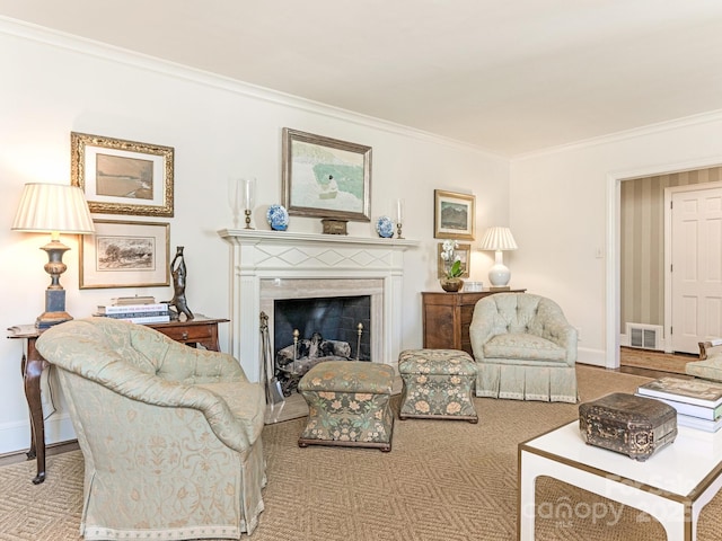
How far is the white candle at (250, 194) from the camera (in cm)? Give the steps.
Edge pixels: (249, 179), (248, 209)
Actual span ≈ 22.7 cm
Span in the image = √((249 − 248)² + (209 − 179)²) = 30 px
Focal length ≈ 450 px
Depth = focal length × actual span / span in the image = 450 × 22.7 / 30 = 340.5 cm
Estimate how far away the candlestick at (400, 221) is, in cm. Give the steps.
Edge pixels: (398, 199), (399, 239)
Actual span ≈ 38.3 cm
Span in the image = √((399 − 398)² + (239 − 199)²) = 40 px
Depth = focal length × actual span / span in the image = 450 × 38.3 / 40 = 430.9 cm
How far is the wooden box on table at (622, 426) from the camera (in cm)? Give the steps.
Edge pixels: (578, 411), (677, 434)
Actual span ≈ 36.4 cm
Span in the image = √((677 − 578)² + (434 − 411)²) = 102 px
Depth = focal length × actual span / span in the image = 450 × 36.4 / 102 = 160.6 cm
